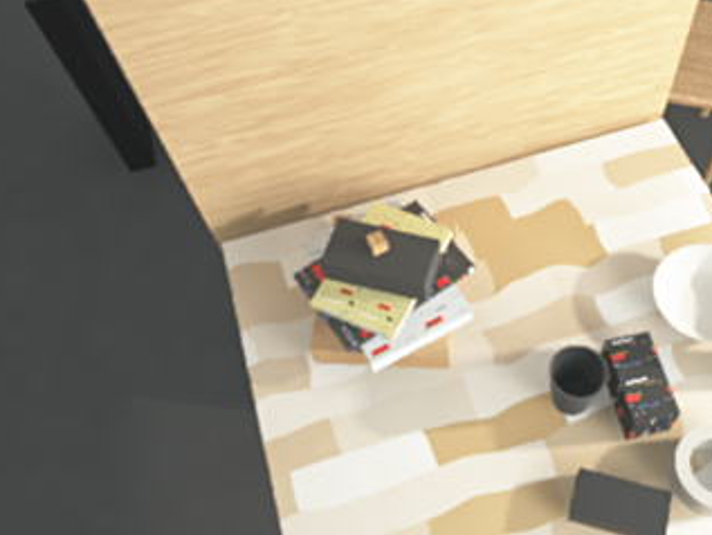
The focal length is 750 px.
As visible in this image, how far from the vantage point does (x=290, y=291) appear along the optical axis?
1243 millimetres

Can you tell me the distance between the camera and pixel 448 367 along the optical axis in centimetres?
112.8

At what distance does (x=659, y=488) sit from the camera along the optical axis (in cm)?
96.5

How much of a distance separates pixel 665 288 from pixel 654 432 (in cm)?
23.4

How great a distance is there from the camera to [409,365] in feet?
3.73

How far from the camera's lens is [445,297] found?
1.12 meters

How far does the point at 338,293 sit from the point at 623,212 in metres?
0.51

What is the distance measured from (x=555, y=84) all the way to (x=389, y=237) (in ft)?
1.30

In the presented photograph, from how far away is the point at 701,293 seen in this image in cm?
113.1

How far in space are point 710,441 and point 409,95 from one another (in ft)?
2.20

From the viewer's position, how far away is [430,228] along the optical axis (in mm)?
1151

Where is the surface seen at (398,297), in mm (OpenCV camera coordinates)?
(64, 44, 1097)

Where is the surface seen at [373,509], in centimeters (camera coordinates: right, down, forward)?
(2.8, 33.1, 104.8)

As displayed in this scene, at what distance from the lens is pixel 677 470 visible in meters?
0.96
